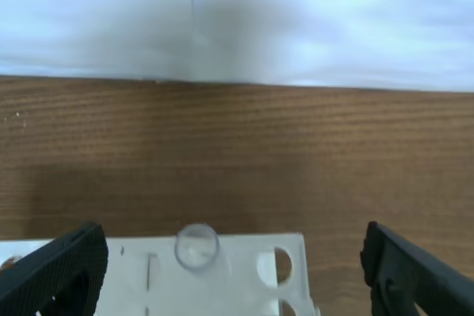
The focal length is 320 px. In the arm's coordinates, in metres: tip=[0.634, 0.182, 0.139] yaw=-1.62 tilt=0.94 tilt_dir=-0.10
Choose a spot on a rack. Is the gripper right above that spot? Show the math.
Rack: pixel (244, 268)
Going straight down, the gripper lands at: (225, 259)
Error right in the image ≈ 0.009 m
Error up in the image ≈ -0.004 m
Image right, in the arm's axes = (cos(yaw), sin(yaw)) = (cos(-1.62), sin(-1.62)) = (-0.049, -0.999)
Image up, in the arm's axes = (-sin(yaw), cos(yaw)) = (0.999, -0.049)
Move = error right × image right + error up × image up = 0.009 × (-0.049, -0.999) + (-0.004) × (0.999, -0.049) = (-0.004, -0.009) m
Goal = tip + move = (0.634, 0.182) + (-0.004, -0.009) = (0.630, 0.173) m
Length of the move = √((-0.004)² + (-0.009)²) = 0.010 m
Lined up (within 0.02 m)? 0.010 < 0.02, so yes
